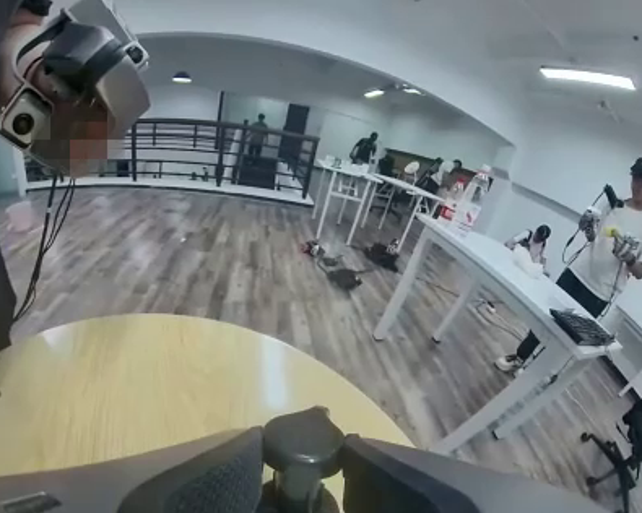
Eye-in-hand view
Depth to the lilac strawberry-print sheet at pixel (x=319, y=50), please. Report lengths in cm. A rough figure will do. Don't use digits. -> No lilac strawberry-print sheet visible.
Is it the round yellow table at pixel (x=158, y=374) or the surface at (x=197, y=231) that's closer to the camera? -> The round yellow table at pixel (x=158, y=374).
